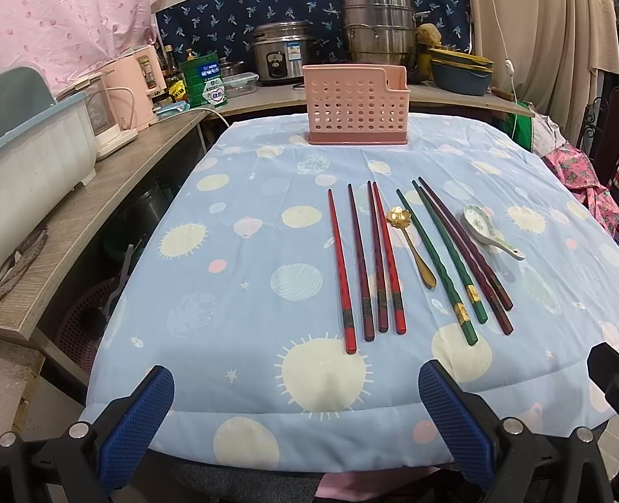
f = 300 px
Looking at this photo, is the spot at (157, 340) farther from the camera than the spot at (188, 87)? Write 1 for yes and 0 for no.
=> 0
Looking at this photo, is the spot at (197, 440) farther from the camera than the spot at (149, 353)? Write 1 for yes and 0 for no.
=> 0
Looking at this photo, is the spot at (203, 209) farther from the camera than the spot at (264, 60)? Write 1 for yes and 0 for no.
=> 0
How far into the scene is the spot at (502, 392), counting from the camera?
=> The depth is 17.4 cm.
